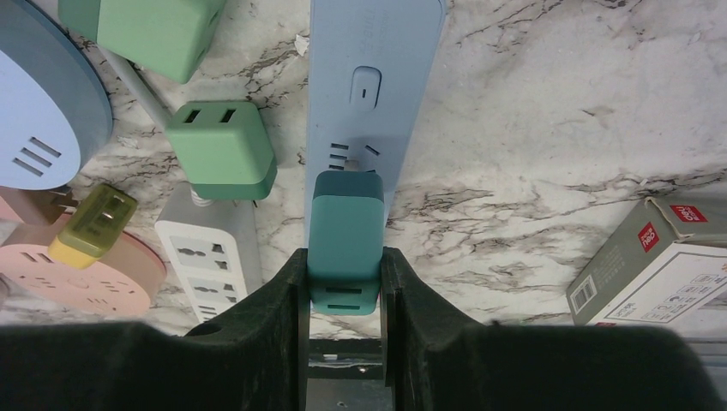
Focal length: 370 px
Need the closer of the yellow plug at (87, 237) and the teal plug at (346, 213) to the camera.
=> Going with the teal plug.
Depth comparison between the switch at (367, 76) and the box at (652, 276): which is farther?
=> The more distant is the box.
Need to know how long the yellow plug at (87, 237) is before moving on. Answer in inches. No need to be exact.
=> Probably 2 in.
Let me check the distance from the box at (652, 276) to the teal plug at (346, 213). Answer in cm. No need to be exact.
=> My estimate is 18 cm.
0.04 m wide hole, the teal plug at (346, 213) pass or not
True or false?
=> True.
